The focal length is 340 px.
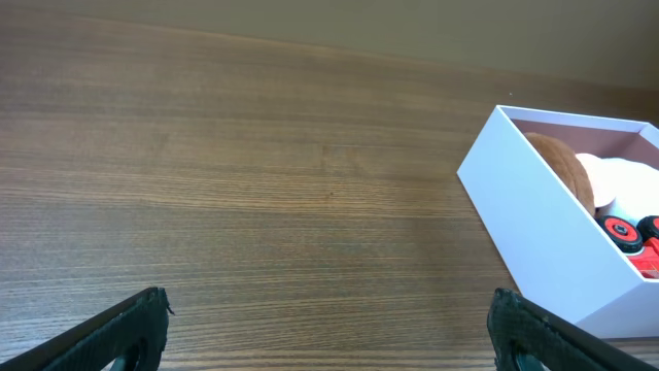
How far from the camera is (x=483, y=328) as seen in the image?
0.832 feet

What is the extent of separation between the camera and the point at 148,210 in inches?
10.90

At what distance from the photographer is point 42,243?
240 millimetres

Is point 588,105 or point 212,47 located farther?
point 588,105

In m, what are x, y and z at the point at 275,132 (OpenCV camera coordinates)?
(-0.063, -0.062, 0.384)

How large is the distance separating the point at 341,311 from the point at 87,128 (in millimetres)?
309

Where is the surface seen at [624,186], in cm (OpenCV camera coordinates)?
(28.2, 0.0, 31.7)

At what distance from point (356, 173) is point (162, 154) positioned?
197mm

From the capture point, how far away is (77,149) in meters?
0.31

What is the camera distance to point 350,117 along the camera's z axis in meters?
0.43

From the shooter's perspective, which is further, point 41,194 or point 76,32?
point 76,32

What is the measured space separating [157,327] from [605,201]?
1.234ft

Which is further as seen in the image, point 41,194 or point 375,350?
point 41,194

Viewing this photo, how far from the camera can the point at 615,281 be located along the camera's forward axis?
0.675 ft

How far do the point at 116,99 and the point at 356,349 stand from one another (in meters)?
0.37

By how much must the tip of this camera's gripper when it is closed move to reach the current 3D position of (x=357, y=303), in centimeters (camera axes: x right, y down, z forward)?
(2.2, 5.4, 15.5)

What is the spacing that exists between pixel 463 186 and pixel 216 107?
0.987 ft

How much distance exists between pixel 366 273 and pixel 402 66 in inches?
16.76

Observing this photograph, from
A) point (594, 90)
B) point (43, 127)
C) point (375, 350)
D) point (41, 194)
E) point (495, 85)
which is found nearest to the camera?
point (375, 350)

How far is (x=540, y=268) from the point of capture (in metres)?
0.26

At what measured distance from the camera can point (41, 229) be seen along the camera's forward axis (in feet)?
0.81

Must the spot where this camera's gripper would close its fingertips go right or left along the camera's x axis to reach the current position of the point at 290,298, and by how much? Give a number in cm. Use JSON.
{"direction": "left", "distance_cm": 2.8}

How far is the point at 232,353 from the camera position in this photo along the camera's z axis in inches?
8.30

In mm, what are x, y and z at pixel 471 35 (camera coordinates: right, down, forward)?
(256, -274, 603)

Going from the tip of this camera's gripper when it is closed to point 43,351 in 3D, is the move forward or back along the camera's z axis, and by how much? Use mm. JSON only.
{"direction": "back", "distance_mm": 35}

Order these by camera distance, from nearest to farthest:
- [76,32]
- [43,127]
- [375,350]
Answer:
1. [375,350]
2. [43,127]
3. [76,32]

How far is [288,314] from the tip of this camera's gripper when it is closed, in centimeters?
15.4
